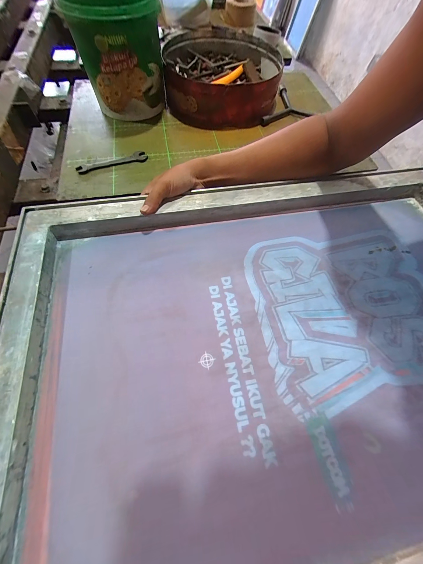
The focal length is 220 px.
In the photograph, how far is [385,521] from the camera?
0.219 m

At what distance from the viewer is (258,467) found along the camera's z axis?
230 millimetres

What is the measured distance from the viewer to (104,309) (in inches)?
11.27

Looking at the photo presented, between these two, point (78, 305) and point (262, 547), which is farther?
point (78, 305)

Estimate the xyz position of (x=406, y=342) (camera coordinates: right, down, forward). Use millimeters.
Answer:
(247, 75, 287)

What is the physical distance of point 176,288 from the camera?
30.6 cm

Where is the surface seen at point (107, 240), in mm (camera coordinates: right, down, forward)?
(-154, -62, 329)

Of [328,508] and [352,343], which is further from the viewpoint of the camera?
[352,343]

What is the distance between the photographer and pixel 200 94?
41.2cm

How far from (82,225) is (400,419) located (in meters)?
0.458

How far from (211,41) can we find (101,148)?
0.394 meters

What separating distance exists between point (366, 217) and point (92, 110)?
1.909 ft

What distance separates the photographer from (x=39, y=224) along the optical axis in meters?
0.305

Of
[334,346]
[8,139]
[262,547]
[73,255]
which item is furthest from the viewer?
[8,139]

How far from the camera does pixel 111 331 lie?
0.274 metres

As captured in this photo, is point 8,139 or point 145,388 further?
point 8,139

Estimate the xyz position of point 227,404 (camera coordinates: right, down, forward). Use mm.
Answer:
(18, 132, 251)

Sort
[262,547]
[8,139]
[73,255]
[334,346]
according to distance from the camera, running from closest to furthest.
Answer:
[262,547] → [334,346] → [73,255] → [8,139]

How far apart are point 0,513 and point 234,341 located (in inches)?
9.58

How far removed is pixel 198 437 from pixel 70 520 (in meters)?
0.124

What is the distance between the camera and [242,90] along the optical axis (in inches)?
16.20

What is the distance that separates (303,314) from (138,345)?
212 mm

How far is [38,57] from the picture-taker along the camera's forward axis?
49.7 cm
